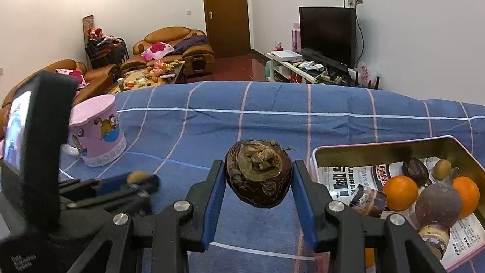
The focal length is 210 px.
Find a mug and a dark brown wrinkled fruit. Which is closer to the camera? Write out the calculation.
Mug: pixel (99, 131), depth ≈ 23.3 cm
Dark brown wrinkled fruit: pixel (259, 173), depth ≈ 10.3 cm
Depths: 10.3 < 23.3
Answer: dark brown wrinkled fruit
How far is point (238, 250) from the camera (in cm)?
14.8
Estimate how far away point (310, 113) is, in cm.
26.4
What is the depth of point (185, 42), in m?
3.23
